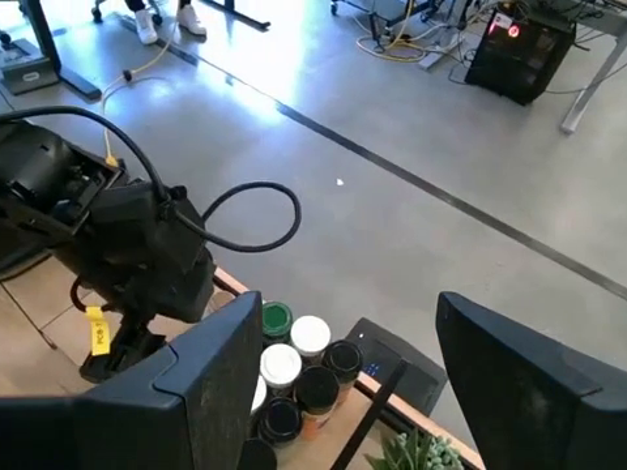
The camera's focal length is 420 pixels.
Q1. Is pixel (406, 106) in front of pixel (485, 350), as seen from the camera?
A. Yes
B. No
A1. B.

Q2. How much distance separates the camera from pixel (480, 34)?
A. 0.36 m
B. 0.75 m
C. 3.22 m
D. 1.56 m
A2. C.

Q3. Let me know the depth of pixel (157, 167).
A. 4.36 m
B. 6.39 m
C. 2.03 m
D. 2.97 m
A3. C.

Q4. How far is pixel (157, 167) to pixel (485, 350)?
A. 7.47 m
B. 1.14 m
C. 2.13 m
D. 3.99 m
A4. C.

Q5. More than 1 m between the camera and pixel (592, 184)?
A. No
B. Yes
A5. B.

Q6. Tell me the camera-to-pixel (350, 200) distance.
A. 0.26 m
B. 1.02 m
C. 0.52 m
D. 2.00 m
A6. D.

